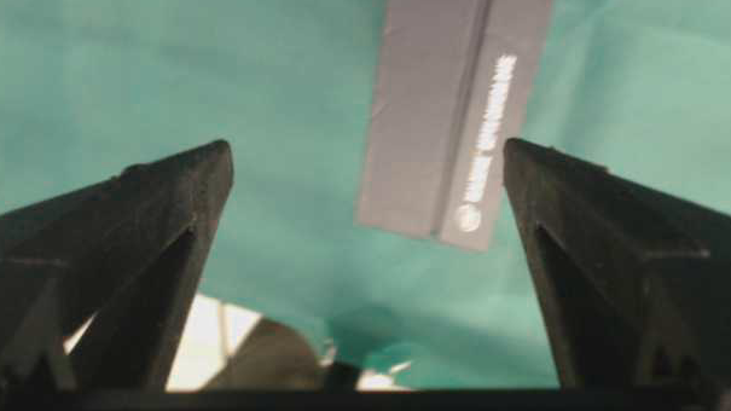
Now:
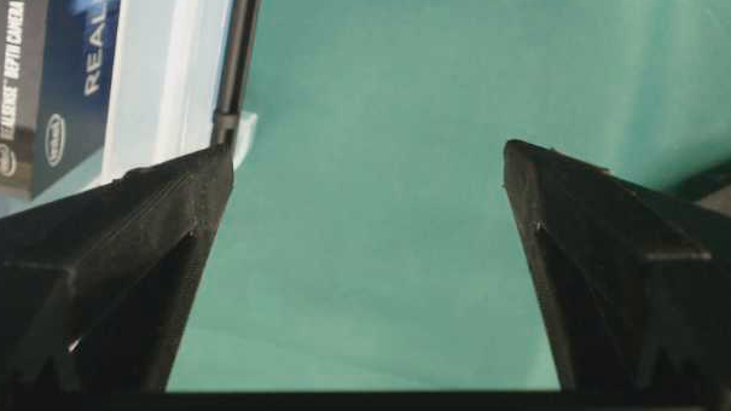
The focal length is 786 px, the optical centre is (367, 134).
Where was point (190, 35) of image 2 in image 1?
out of view
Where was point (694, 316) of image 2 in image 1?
on the gripper
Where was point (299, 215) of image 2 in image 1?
out of view
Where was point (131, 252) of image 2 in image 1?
on the gripper
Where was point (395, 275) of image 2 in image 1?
out of view
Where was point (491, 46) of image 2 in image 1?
out of view
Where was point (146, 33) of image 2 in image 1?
out of view
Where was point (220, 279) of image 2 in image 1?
out of view
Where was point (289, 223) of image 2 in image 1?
out of view
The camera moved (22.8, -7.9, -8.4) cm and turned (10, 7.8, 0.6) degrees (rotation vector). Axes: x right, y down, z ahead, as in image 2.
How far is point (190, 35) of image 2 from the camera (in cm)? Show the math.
In image 1: out of view, so can't triangulate
Depth by eye ≈ 21.5 cm
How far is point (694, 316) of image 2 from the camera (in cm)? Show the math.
In image 1: it moves with the camera, so can't triangulate
Depth by eye ≈ 8.5 cm
